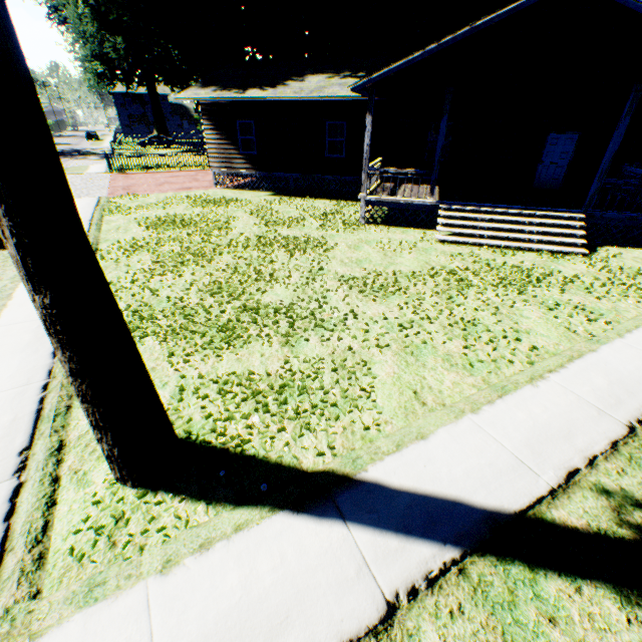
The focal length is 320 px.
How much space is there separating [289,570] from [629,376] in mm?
5848

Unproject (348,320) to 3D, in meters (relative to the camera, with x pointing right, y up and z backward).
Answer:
(0.58, 0.01, -6.70)

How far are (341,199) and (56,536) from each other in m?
16.9

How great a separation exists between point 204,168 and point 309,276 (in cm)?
2402

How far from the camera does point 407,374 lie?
5.28 metres

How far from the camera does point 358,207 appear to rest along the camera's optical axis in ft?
51.5

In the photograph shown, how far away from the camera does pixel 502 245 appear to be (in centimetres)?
1048

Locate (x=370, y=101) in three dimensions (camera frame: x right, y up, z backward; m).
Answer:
(1.68, 7.43, -10.88)

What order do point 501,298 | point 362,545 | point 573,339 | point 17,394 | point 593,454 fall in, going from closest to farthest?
point 362,545
point 593,454
point 17,394
point 573,339
point 501,298

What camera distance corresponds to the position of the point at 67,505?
345cm

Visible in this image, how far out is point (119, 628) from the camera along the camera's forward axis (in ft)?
8.34

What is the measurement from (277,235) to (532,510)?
34.5ft

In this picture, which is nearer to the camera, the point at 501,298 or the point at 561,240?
the point at 501,298

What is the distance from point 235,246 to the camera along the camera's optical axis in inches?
412

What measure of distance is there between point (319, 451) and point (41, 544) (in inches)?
113

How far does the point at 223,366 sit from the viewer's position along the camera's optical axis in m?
5.41

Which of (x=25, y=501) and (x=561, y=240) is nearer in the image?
(x=25, y=501)

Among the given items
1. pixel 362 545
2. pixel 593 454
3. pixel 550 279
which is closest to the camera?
pixel 362 545

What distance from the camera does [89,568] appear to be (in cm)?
296

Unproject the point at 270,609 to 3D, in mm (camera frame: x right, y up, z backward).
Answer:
(-418, -2381, -2650)

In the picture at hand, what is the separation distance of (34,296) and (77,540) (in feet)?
8.05

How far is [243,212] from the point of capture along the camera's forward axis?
14633mm
